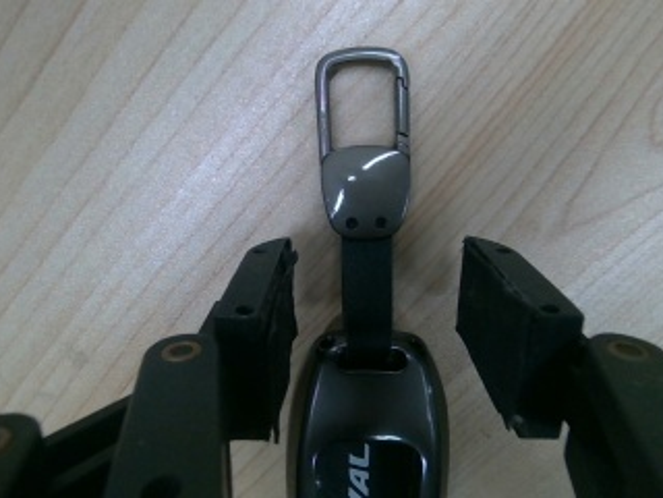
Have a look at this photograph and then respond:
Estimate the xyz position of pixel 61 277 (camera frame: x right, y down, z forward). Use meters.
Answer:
(-0.073, 0.008, 0.121)

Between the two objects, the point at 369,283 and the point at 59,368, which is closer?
the point at 369,283

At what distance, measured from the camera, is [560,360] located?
2.72 inches

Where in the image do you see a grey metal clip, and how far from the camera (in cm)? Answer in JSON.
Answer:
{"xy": [363, 106], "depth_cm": 10.7}

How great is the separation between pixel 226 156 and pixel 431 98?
5.2 centimetres

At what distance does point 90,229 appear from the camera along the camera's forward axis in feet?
0.385

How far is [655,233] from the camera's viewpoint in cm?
11.2

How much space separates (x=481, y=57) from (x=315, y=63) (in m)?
0.039

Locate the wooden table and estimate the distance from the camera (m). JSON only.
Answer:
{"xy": [81, 156], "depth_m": 0.113}

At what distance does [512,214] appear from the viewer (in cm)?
11.2

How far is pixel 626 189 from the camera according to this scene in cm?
11.0

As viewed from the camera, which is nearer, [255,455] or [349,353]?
[349,353]

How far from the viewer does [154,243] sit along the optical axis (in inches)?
4.63

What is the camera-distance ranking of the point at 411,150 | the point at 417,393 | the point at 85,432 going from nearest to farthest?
the point at 85,432
the point at 417,393
the point at 411,150

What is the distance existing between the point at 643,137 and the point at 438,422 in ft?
0.272

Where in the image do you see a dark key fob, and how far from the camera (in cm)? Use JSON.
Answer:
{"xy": [369, 426], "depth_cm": 8.8}

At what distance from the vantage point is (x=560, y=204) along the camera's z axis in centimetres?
11.1

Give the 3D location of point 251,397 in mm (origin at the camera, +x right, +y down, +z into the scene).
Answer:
(-13, 24, 73)

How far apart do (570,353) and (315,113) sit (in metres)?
0.075

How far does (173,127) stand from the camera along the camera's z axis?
0.362 feet
